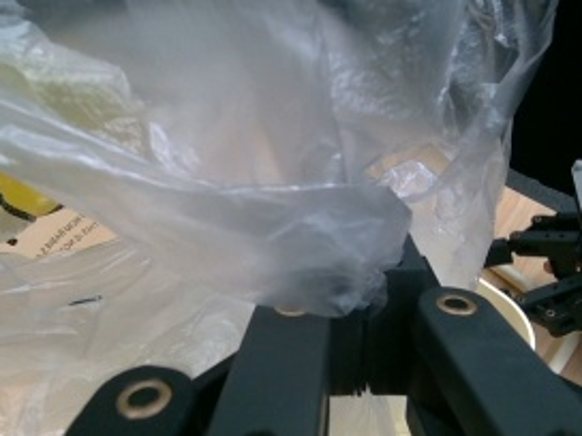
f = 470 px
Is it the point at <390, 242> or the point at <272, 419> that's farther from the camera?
The point at <390, 242>
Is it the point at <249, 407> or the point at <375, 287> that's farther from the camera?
The point at <375, 287>
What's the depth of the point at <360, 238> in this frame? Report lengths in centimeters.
~8.3 centimetres
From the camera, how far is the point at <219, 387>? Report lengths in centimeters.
~6.8 centimetres
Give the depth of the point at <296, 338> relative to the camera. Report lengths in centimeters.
~7.1 centimetres
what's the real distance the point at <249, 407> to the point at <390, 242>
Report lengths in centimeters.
~4.1 centimetres
